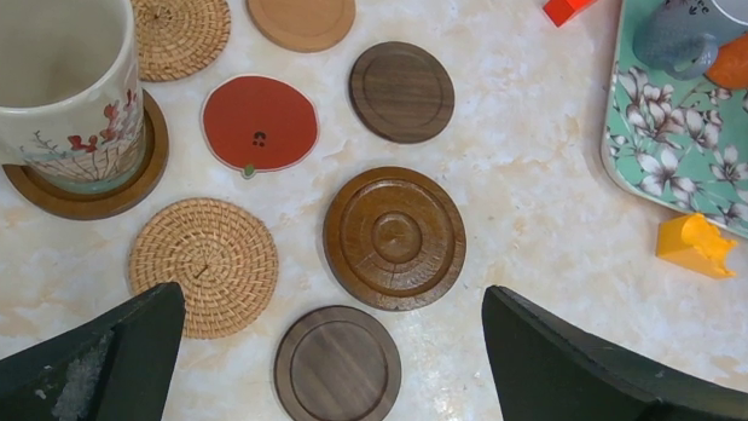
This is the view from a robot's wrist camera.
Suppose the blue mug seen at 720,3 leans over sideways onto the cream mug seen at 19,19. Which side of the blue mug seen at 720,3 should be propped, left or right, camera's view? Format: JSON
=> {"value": "left"}
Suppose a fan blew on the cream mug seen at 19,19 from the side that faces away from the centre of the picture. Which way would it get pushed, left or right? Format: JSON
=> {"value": "right"}
